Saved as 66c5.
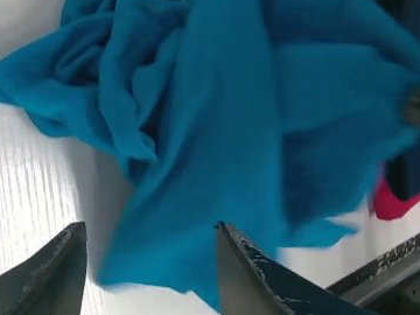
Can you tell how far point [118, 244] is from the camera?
27.3cm from the camera.
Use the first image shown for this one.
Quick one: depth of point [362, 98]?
Point [362, 98] sits about 20.1cm away.
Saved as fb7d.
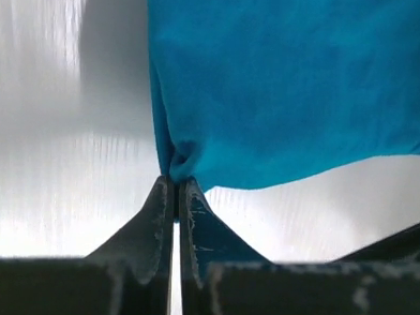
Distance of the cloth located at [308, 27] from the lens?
It's 18.5cm away.
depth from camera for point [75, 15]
About 13.1cm from the camera.
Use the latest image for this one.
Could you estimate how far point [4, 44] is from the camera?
Roughly 12.3cm from the viewpoint.
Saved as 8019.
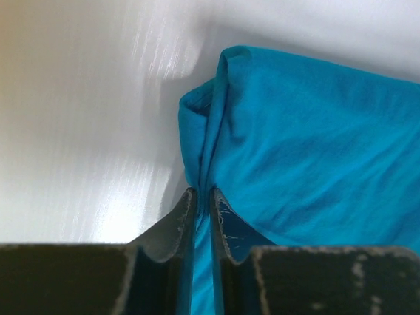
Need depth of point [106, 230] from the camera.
Maybe 16.8cm.
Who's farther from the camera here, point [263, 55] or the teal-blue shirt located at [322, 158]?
the teal-blue shirt located at [322, 158]
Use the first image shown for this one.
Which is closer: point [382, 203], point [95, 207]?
Point [95, 207] sits closer.
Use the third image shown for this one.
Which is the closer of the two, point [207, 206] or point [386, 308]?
Point [386, 308] is nearer the lens.
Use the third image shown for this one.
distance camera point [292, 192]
I'd say 17.4cm.
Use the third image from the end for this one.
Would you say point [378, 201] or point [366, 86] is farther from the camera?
Point [378, 201] lies farther out.
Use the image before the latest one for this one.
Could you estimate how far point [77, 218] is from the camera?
The depth is 17.3cm.
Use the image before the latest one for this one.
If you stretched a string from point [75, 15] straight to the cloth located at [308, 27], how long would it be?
About 10.4cm.
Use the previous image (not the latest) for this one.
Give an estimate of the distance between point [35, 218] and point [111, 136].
Close to 4.4cm.
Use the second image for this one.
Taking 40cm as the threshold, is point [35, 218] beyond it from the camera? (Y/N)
N
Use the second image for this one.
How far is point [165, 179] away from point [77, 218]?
Somewhere around 5.6cm.
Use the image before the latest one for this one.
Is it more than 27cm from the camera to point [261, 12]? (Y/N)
N
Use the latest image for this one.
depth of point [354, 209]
Maybe 19.9cm.
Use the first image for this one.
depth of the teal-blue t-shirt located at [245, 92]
The teal-blue t-shirt located at [245, 92] sits about 23.1cm away.
